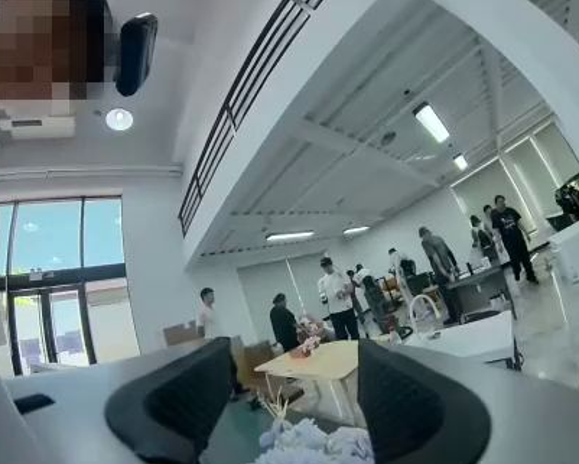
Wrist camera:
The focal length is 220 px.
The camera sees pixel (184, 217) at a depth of 4.6 m.
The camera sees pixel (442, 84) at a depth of 2.0 m.
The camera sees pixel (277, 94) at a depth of 1.6 m.
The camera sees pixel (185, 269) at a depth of 4.5 m.
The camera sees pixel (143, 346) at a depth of 3.6 m.
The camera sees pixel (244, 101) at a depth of 2.3 m.
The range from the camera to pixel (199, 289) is 4.7 m.
